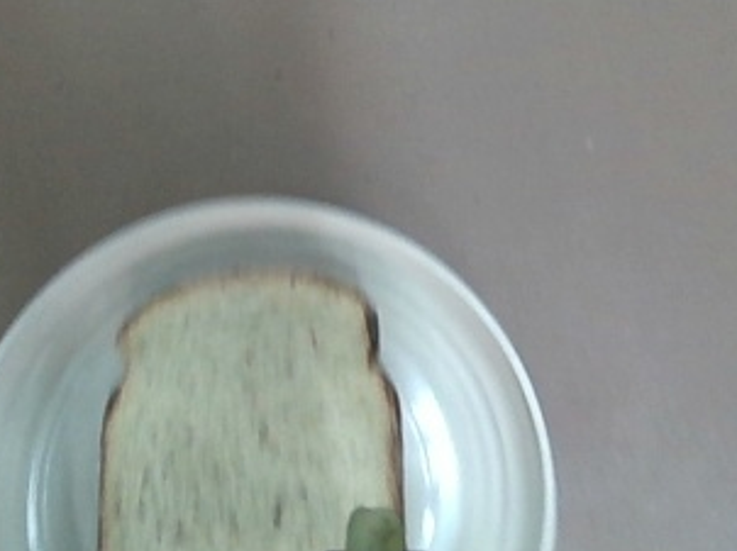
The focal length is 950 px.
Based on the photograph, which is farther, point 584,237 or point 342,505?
point 584,237

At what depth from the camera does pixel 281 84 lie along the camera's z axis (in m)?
0.36

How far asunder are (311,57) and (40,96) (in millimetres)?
103

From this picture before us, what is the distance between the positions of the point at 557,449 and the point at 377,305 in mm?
83

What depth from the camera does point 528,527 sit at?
1.019 ft

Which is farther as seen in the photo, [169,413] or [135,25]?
[135,25]

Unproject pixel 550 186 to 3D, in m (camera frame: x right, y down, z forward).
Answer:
(0.068, -0.033, 0.347)

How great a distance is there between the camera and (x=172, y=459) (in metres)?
0.32

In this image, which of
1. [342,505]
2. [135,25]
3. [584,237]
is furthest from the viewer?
[135,25]

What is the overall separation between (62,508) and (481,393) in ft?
0.49

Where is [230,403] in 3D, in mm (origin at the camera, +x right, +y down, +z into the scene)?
(-46, 44, 326)

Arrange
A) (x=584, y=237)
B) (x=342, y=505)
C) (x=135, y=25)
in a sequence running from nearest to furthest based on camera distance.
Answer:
1. (x=342, y=505)
2. (x=584, y=237)
3. (x=135, y=25)

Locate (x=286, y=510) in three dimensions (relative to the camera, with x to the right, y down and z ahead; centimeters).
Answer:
(-2.7, 7.9, 31.9)

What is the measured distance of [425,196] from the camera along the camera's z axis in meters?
0.35

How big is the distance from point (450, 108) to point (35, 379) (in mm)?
175

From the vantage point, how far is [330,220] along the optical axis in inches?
12.83

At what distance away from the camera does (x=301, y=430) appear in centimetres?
32.2

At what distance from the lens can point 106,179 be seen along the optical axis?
35.9 centimetres

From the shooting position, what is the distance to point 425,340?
1.064 feet

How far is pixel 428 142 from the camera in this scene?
352 millimetres

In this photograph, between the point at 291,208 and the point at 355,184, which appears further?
the point at 355,184

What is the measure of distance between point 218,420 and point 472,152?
0.436 feet

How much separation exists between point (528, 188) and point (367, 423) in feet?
0.34
